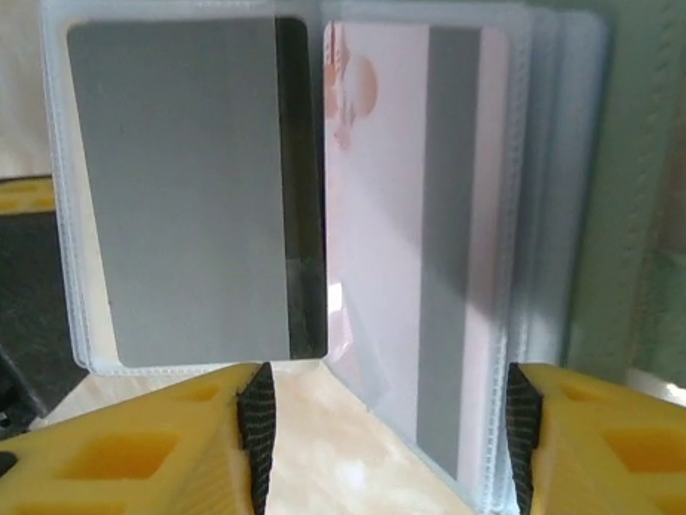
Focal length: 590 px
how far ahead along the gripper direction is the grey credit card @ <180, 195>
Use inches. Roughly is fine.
2 inches

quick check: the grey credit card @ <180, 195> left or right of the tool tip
left

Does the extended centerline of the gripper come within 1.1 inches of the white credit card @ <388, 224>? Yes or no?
yes

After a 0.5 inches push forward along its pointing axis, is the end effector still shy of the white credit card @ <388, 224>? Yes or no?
yes

